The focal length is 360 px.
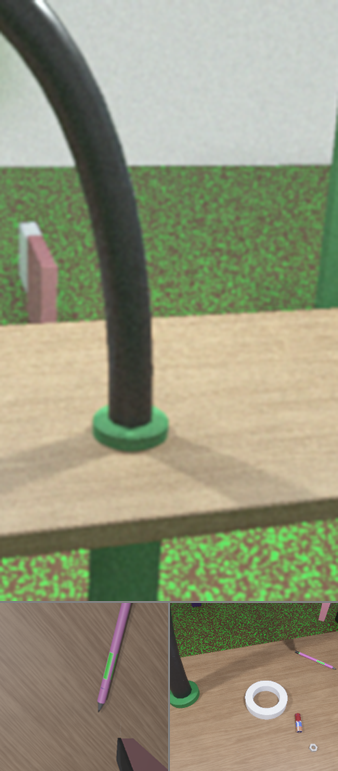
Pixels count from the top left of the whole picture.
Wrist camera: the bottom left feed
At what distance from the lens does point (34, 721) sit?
388 mm

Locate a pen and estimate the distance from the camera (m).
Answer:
(117, 637), 0.351 m

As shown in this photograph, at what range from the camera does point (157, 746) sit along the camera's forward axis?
0.41 m

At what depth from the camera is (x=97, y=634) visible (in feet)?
1.17

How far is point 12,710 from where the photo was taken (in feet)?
1.25

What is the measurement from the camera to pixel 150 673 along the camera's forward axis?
0.38 m

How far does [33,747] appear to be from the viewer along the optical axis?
1.315ft

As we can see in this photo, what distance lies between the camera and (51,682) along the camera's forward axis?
0.37 meters

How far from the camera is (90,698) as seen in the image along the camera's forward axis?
1.255 ft
